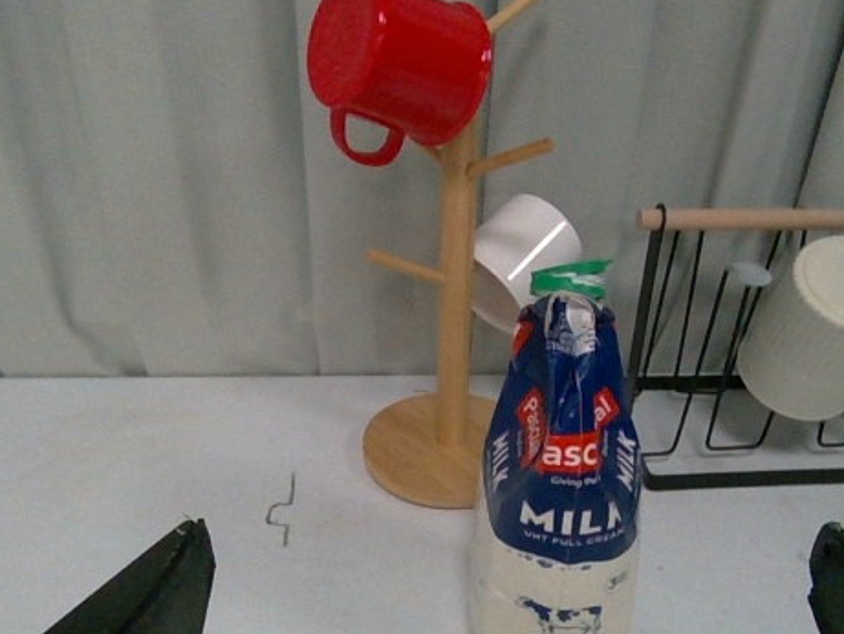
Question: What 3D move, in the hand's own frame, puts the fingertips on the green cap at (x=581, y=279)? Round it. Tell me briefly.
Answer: It's 0.05 m right, 0.04 m down and 0.19 m forward.

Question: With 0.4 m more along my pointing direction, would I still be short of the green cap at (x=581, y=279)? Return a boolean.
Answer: false

